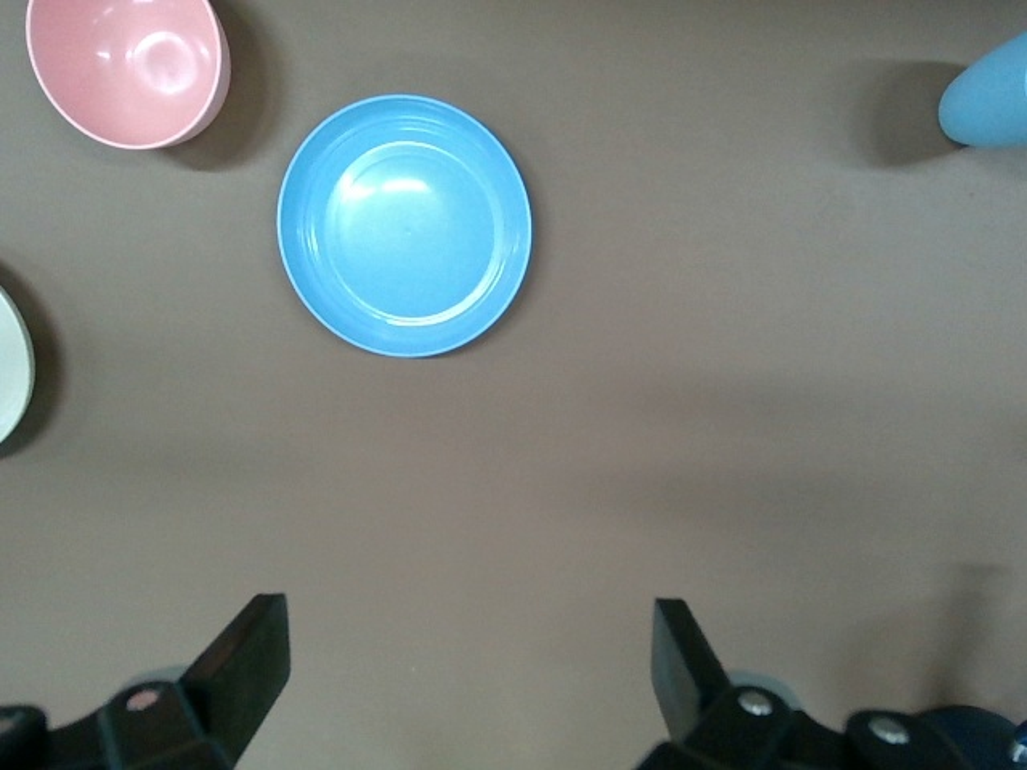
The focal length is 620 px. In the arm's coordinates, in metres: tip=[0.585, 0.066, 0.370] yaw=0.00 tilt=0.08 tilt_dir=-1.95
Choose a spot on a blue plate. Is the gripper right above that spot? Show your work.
Blue plate: pixel (405, 215)
Spot straight below the gripper: (513, 375)
Error right in the picture ≈ -0.084 m
Error up in the picture ≈ 0.131 m
Picture right, in the arm's axes = (cos(yaw), sin(yaw)) = (cos(0.00), sin(0.00)) = (1.000, 0.000)
Picture up, in the arm's axes = (-sin(yaw), cos(yaw)) = (0.000, 1.000)
Move = error right × picture right + error up × picture up = -0.084 × (1.000, 0.000) + 0.131 × (0.000, 1.000) = (-0.084, 0.131) m
New position = tip + move = (0.585, 0.066) + (-0.084, 0.131) = (0.501, 0.197) m
Distance to move = √((-0.084)² + 0.131²) = 0.156 m
Lined up (within 0.02 m)? 0.156 ≥ 0.02, so no
